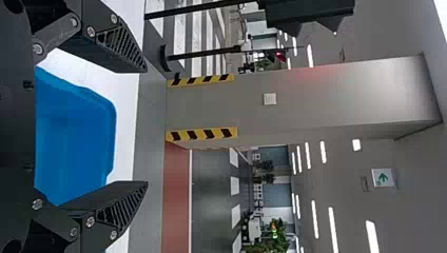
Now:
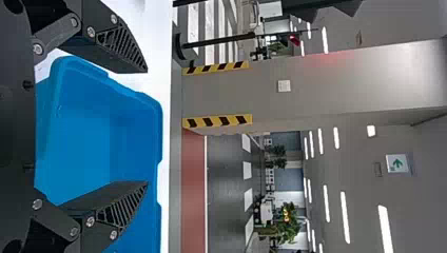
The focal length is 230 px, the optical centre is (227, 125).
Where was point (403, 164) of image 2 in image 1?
[388, 179]
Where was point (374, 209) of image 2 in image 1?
[362, 225]
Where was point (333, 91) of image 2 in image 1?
[318, 104]
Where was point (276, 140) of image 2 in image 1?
[265, 155]
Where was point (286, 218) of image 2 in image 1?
[274, 235]
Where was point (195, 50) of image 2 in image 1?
[181, 62]
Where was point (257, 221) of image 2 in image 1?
[245, 239]
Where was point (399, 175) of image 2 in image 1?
[384, 189]
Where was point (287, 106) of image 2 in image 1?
[272, 120]
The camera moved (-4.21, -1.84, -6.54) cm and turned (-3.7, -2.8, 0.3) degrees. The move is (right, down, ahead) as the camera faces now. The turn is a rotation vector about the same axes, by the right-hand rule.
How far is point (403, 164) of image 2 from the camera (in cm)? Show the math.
Match in image 1: (388, 179)
Lens distortion: small
Without the rotation = (388, 179) rotated by (3.7, 2.8, -0.3) degrees = (403, 164)
Parallax in x = 403 − 403 = 0 px, too small to triangulate
Depth by eye ≈ 285.1 cm
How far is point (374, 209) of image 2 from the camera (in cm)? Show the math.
Match in image 1: (362, 225)
Lens distortion: small
Without the rotation = (362, 225) rotated by (3.7, 2.8, -0.3) degrees = (374, 210)
Parallax in y = 210 − 209 = 1 px, too small to triangulate
Depth by eye ≈ 407.8 cm
